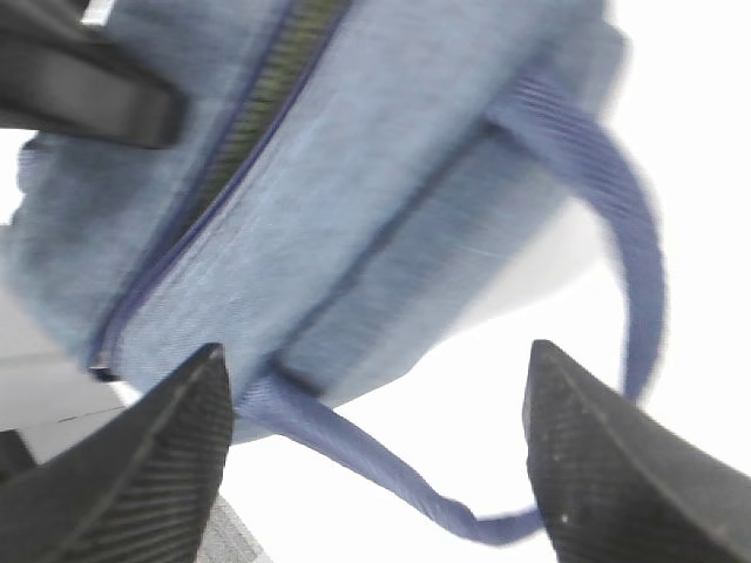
My fingers vs the bag located at (387, 176): how far apart, left to right (inches)? Leave out the unit. Count right as positive. -> +0.2
How far away does the bag located at (387, 176) sit from the point where this was shot (inches)? Leave out the unit. -> 6.1
Vertical offset of the bag located at (387, 176) w.r.t. gripper axis, gripper frame. In inches, please. Leave out the unit. Use signs: + is down. -> -1.2
